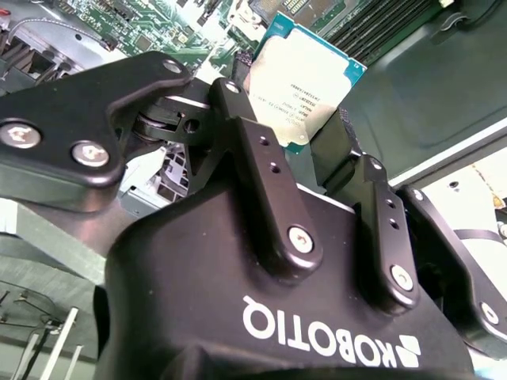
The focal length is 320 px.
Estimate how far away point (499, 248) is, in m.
0.34
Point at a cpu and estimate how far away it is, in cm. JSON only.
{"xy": [306, 77], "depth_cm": 12.7}
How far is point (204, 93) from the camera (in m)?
0.10
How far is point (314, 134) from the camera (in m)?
0.14
